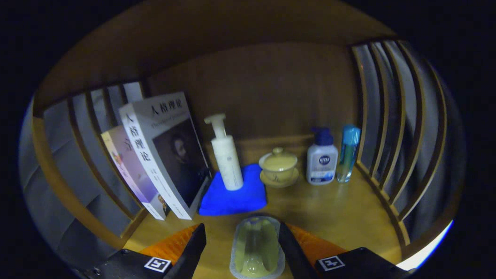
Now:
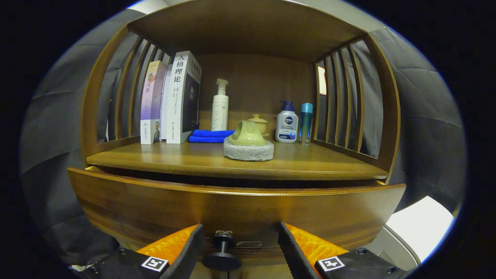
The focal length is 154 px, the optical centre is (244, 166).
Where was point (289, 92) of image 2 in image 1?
[322, 101]
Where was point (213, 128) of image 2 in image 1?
[225, 184]
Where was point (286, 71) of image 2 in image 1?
[311, 62]
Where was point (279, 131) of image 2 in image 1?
[311, 175]
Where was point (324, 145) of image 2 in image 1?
[367, 179]
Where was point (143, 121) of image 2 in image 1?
[143, 203]
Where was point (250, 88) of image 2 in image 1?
[262, 102]
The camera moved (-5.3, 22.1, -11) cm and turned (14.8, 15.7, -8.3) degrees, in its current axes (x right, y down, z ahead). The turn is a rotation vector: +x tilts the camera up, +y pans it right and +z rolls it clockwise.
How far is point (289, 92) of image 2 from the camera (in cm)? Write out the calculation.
Same point in image 1: (322, 101)
Lens distortion: too large to triangulate
Estimated depth ~ 45.4 cm
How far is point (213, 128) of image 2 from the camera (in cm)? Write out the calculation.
Same point in image 1: (225, 184)
Lens distortion: too large to triangulate
Estimated depth ~ 38.3 cm
